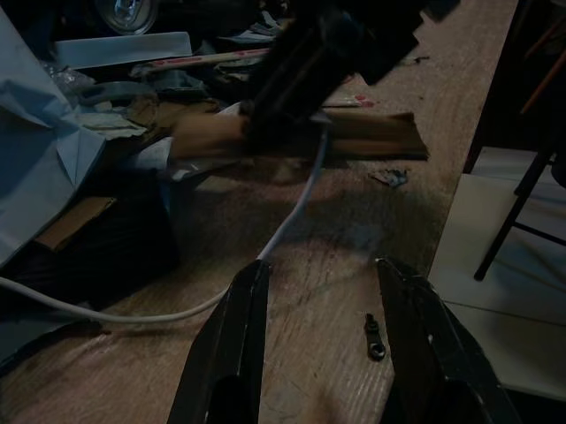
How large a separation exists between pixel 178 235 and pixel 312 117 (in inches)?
4.14

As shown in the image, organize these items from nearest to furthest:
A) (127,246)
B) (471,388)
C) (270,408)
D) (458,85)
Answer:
1. (471,388)
2. (270,408)
3. (127,246)
4. (458,85)

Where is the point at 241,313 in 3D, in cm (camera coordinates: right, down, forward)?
(-1.0, 2.3, 8.3)

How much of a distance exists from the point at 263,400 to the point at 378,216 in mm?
125

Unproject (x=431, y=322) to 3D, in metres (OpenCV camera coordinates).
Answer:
(0.032, 0.024, 0.078)

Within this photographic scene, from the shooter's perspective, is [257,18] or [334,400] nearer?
[334,400]

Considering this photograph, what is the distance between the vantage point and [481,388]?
64 mm

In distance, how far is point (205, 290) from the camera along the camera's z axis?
193 mm

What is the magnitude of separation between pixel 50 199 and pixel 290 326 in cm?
13.6

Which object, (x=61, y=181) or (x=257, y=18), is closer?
(x=61, y=181)

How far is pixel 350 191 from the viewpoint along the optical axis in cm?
24.1

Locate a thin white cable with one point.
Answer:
(295, 211)

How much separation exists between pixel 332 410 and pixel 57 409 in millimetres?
117

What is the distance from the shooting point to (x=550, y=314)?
0.890 meters

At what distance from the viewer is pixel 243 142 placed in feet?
0.638

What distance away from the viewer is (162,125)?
0.249m

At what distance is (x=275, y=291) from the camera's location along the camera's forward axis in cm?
19.1

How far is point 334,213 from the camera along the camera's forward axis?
22.8 cm
